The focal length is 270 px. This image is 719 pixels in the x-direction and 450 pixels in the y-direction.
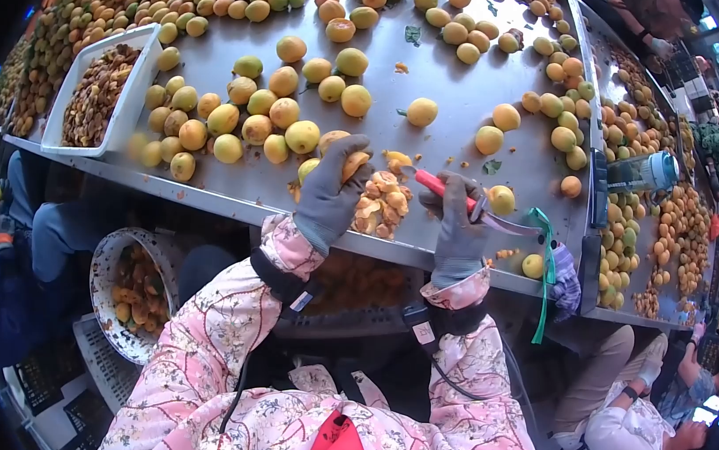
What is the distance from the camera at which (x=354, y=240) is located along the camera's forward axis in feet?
1.188

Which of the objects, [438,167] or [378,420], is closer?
[378,420]

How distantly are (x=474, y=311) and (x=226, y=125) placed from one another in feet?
1.411

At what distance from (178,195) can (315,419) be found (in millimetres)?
350

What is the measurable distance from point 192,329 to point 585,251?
636 mm

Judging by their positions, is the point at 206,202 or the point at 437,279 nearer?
the point at 437,279

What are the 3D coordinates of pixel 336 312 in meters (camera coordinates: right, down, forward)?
(-0.059, 0.212, 0.639)

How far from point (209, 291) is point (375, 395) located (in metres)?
0.313

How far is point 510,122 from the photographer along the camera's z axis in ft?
1.297

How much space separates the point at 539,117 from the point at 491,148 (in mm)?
207

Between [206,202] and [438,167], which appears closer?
[206,202]

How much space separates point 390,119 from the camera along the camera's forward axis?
0.421m

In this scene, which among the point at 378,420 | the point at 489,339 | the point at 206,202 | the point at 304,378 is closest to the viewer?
the point at 378,420

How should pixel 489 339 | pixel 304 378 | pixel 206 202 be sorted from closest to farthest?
pixel 489 339 → pixel 206 202 → pixel 304 378

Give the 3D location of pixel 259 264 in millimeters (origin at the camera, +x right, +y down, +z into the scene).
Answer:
(-113, 43, 290)

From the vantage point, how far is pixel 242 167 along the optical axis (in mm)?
404

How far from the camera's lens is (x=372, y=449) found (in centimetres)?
19.5

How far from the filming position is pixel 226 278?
0.282 meters

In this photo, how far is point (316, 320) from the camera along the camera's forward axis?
1.951ft

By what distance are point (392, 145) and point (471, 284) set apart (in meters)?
0.253

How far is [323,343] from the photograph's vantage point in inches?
32.31

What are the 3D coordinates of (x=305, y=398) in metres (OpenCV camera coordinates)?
(-0.069, 0.208, 0.275)

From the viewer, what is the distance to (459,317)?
28.5 centimetres
